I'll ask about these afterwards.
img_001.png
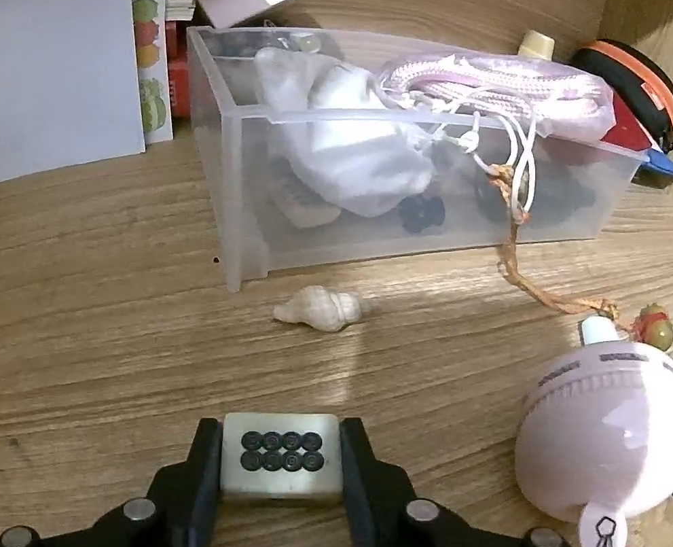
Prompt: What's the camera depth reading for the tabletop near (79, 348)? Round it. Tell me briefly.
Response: The tabletop near (79, 348) is at a depth of 13 centimeters.

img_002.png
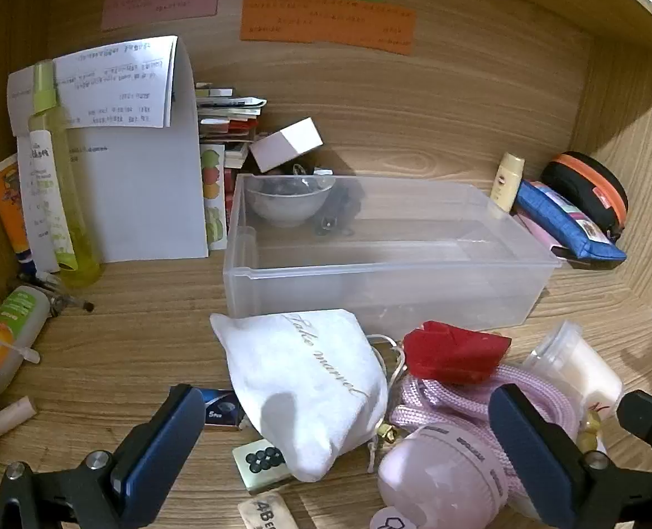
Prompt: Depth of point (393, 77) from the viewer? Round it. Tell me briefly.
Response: Point (393, 77) is at a depth of 38 centimeters.

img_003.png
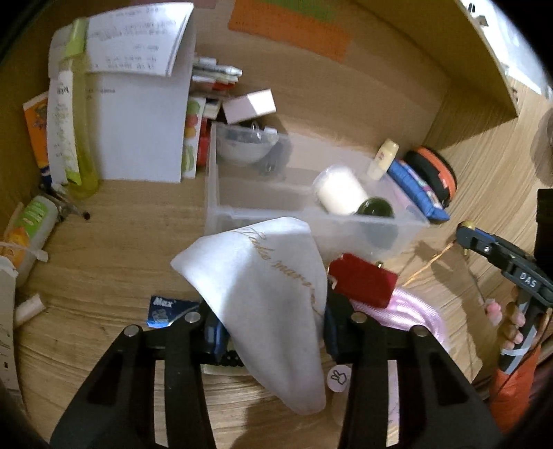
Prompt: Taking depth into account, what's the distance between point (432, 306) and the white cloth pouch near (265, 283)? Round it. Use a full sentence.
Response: The Euclidean distance from point (432, 306) to the white cloth pouch near (265, 283) measures 27 centimeters.

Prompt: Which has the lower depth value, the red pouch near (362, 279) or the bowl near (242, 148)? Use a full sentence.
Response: Measured from the camera, the closer of the red pouch near (362, 279) and the bowl near (242, 148) is the red pouch.

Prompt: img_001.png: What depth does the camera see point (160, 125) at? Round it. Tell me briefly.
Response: In camera coordinates, point (160, 125) has a depth of 25 centimeters.

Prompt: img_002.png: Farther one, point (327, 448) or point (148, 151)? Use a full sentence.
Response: Measured from the camera, the farther of point (327, 448) and point (148, 151) is point (148, 151).

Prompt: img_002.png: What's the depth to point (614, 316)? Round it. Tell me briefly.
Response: The distance between the lens and point (614, 316) is 29 centimeters.

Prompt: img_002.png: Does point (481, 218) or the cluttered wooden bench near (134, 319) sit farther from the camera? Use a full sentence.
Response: Of point (481, 218) and the cluttered wooden bench near (134, 319), the one with the larger depth is point (481, 218).

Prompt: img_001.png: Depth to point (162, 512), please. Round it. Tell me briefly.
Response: The z-distance from the camera to point (162, 512) is 7 centimeters.

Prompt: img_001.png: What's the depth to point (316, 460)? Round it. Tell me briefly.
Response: The depth of point (316, 460) is 10 centimeters.

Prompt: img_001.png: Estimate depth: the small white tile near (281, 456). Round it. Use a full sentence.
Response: The small white tile near (281, 456) has a depth from the camera of 10 centimeters.

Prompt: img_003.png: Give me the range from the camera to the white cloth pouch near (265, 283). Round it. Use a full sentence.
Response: Relative to the camera, the white cloth pouch near (265, 283) sits at a depth of 9 centimeters.

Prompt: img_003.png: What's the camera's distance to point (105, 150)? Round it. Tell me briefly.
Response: Looking through the camera, point (105, 150) is about 19 centimeters away.

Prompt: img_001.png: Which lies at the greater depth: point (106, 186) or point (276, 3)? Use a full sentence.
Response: From the camera's viewpoint, the farther of point (106, 186) and point (276, 3) is point (276, 3).

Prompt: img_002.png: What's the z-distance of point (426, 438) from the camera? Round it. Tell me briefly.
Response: Measured from the camera, point (426, 438) is 13 centimeters away.

